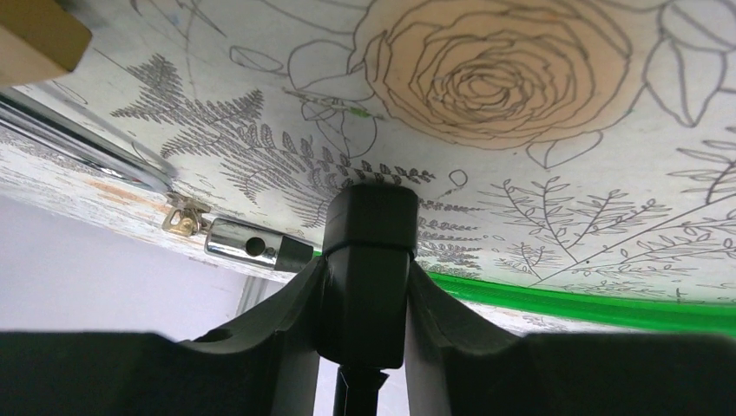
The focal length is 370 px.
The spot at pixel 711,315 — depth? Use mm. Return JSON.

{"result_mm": 139}

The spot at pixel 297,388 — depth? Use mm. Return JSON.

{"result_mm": 72}

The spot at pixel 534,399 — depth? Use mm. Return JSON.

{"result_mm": 32}

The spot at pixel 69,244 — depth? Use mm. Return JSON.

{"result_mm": 513}

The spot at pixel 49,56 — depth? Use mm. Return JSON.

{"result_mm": 59}

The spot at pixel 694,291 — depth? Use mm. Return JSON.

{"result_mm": 132}

